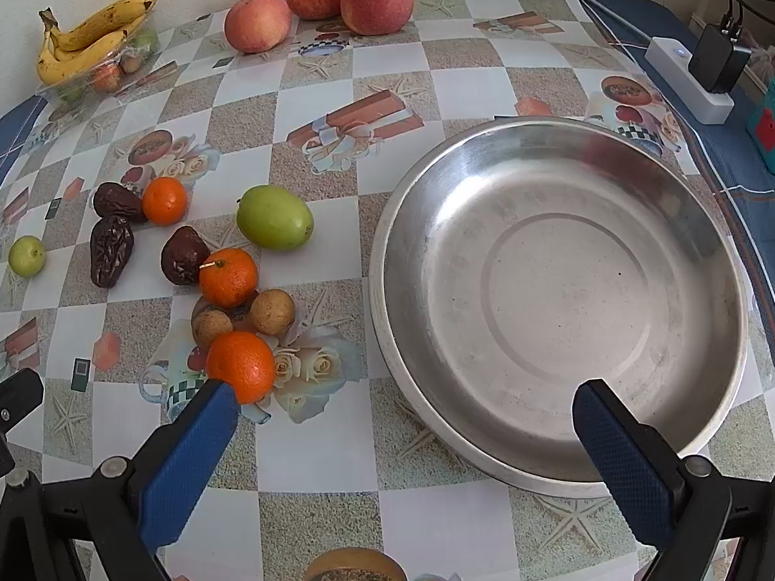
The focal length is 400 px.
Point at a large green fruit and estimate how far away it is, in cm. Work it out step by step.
Pixel: (274, 217)
Endpoints: (269, 248), (282, 187)
Size in pixels = sqrt((282 - 269)^2 + (248 - 187)^2) = 62 px
Real size: about 3.6 cm
Depth = focal length * real size / size in pixels = 400 * 3.6 / 62 = 23.2 cm
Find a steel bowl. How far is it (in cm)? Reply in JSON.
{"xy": [539, 258], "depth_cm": 22.6}
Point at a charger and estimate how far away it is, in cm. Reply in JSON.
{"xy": [714, 78], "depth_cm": 24.9}
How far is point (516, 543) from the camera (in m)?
0.153
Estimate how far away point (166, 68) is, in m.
0.358
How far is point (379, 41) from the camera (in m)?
0.333
